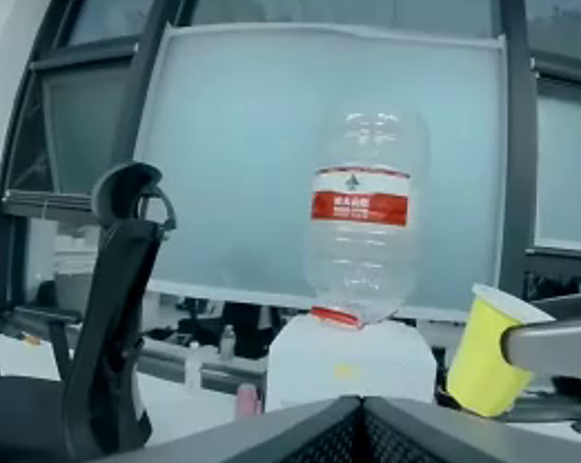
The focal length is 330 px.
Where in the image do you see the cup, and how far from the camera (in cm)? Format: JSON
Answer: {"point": [486, 350], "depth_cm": 18.5}
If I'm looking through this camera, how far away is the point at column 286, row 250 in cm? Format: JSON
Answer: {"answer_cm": 133.3}
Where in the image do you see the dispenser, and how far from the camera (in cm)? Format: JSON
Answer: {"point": [346, 359], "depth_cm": 53.5}
